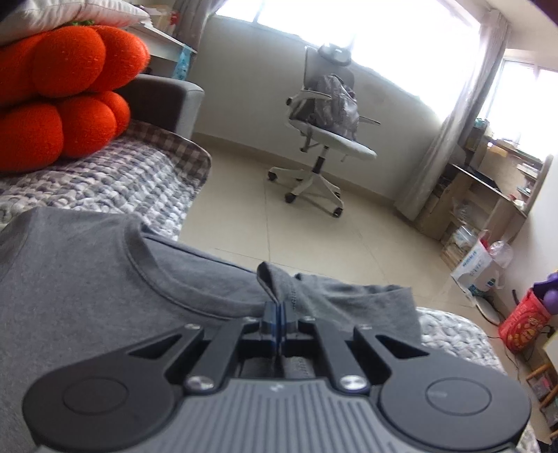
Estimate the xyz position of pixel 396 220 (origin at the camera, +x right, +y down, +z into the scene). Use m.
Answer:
(1.027, -0.224, 2.075)

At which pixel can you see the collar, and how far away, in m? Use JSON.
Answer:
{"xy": [146, 268], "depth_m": 0.173}

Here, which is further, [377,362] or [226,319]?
[226,319]

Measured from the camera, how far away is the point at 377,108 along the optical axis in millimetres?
1852

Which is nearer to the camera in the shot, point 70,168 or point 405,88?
point 70,168

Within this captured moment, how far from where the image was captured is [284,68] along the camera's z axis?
5.409 feet

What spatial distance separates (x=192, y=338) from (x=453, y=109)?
2.540 m

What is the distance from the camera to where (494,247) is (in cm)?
127.1

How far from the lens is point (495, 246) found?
1.270 m

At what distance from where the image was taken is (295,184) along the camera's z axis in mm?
1798

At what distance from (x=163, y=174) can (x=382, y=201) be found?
86.93 inches

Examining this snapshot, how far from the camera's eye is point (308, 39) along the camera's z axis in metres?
1.548

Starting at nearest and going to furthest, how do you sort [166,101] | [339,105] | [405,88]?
1. [166,101]
2. [339,105]
3. [405,88]

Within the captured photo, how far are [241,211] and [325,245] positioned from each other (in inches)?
17.21

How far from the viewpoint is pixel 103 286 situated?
148mm

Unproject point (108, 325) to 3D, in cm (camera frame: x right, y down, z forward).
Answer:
(-10.1, 4.8, 13.0)

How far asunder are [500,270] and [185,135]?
6.259 feet

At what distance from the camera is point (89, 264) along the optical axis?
156 mm
